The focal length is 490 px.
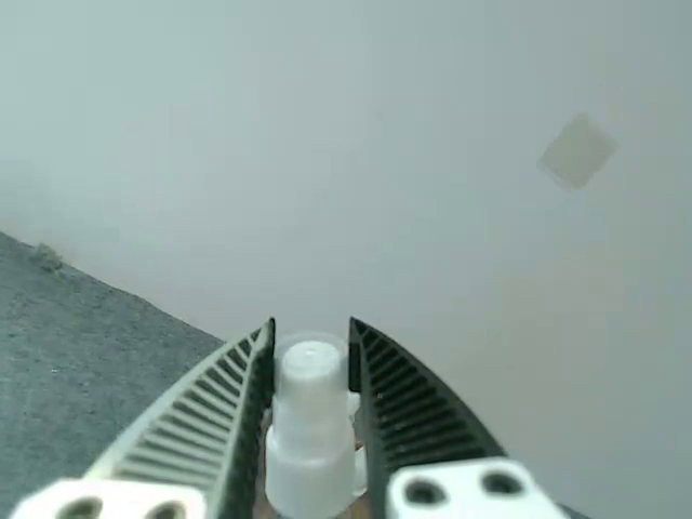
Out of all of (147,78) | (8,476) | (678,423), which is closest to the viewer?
(8,476)

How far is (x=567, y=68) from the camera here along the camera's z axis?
1.548ft

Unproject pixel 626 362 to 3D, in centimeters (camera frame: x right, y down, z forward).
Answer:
(32.5, 11.5, 56.5)

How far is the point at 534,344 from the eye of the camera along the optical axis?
563 mm

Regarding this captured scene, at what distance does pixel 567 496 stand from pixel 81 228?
67.4 cm

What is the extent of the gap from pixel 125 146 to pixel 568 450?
619 millimetres

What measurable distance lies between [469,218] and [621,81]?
0.19 meters

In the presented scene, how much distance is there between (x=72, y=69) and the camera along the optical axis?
467mm

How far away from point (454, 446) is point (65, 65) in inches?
20.61

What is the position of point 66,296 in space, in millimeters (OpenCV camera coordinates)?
(-275, 33, 484)

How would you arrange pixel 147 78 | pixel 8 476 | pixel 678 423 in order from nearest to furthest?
1. pixel 8 476
2. pixel 147 78
3. pixel 678 423

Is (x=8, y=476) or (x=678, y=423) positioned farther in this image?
(x=678, y=423)

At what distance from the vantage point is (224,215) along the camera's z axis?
1.691ft

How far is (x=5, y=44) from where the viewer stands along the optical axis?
1.512 ft

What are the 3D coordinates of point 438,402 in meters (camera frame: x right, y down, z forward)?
(0.019, 0.028, 0.097)

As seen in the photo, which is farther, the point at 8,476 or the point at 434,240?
the point at 434,240

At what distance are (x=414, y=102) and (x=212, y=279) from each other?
0.936 ft

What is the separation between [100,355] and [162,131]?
222mm

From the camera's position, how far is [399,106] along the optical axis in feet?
1.57

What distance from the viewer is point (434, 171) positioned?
19.71 inches

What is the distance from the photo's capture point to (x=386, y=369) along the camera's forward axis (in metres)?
0.11

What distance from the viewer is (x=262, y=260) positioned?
1.749 feet
